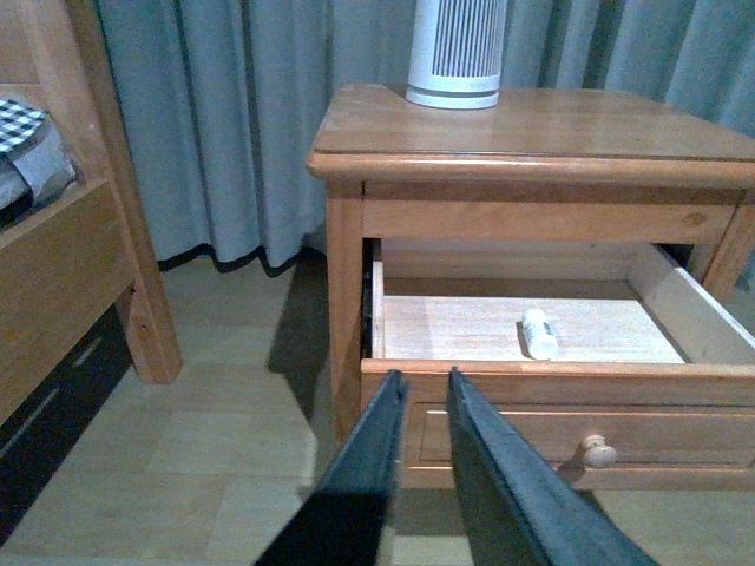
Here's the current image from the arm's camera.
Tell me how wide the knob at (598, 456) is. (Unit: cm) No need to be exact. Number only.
2
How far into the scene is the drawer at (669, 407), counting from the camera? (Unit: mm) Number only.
351
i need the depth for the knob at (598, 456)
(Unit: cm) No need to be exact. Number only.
36
